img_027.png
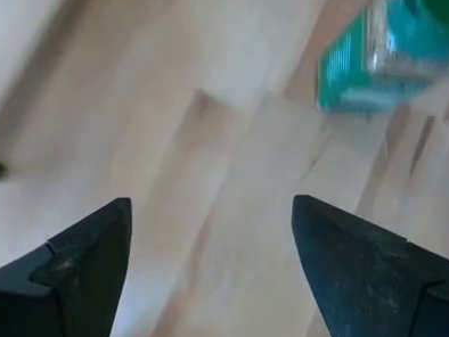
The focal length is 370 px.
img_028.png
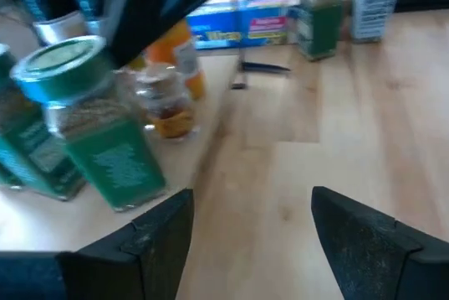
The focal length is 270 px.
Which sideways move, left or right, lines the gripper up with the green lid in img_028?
left

